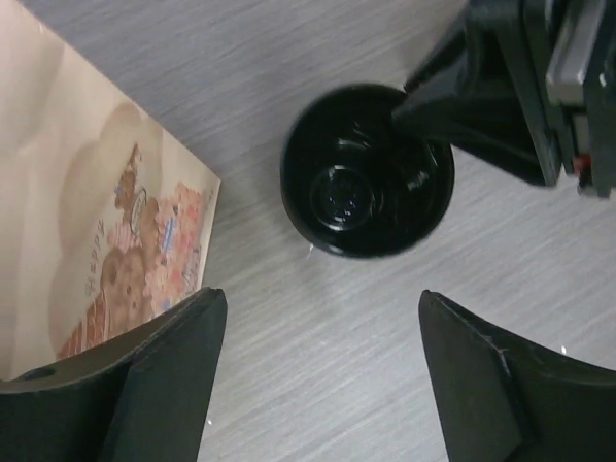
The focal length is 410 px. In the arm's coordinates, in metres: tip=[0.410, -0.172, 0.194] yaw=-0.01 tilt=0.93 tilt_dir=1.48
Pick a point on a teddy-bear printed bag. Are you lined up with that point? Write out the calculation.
Teddy-bear printed bag: at (108, 208)
Where the gripper would land if it went straight down: (299, 283)
Offset right in the picture ≈ -0.076 m
Offset up in the picture ≈ 0.032 m
Picture right, in the arm's axes = (cos(yaw), sin(yaw)) = (cos(-0.01), sin(-0.01)) = (1.000, -0.010)
Picture up, in the arm's axes = (-sin(yaw), cos(yaw)) = (0.010, 1.000)
Move = offset right · picture right + offset up · picture up = -0.076 · (1.000, -0.010) + 0.032 · (0.010, 1.000) = (-0.076, 0.033) m
Goal = tip + move = (0.410, -0.172) + (-0.076, 0.033) = (0.334, -0.139) m
Distance to move = √((-0.076)² + 0.033²) = 0.083 m
Lined up (within 0.02 m)? 0.083 ≥ 0.02, so no
